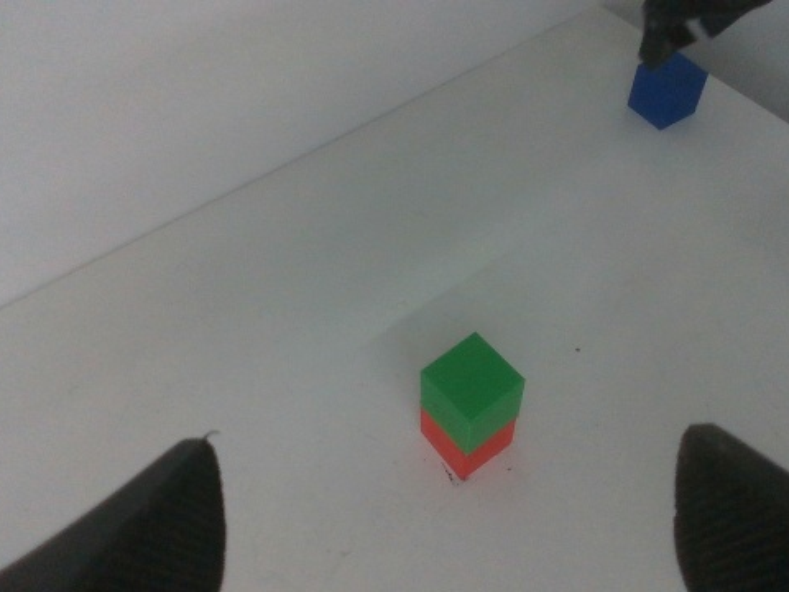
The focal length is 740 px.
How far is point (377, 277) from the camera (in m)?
0.670
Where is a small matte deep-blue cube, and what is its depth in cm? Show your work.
Pixel: (666, 87)
Edge pixels: (637, 67), (694, 109)
Span in the image = √((694 − 637)² + (109 − 67)²) = 71 px
Physical span ≈ 7.2 cm
Depth = focal length × physical span / span in the image = 740 × 7.2 / 71 = 75.0 cm
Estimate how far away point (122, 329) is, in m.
0.646
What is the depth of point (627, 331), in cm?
62.4
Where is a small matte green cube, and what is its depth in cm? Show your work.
Pixel: (474, 385)
Edge pixels: (437, 421), (505, 361)
Span in the image = √((505 − 437)² + (421 − 361)²) = 91 px
Physical span ≈ 6.3 cm
Depth = focal length × physical span / span in the image = 740 × 6.3 / 91 = 51.2 cm
